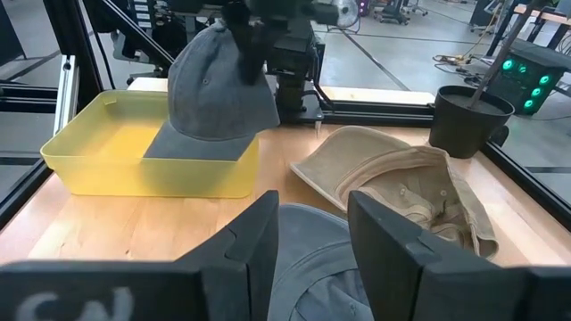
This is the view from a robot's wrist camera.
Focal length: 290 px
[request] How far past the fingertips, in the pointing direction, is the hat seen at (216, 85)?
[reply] 9.9 in
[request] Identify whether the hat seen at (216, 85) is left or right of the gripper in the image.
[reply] Left
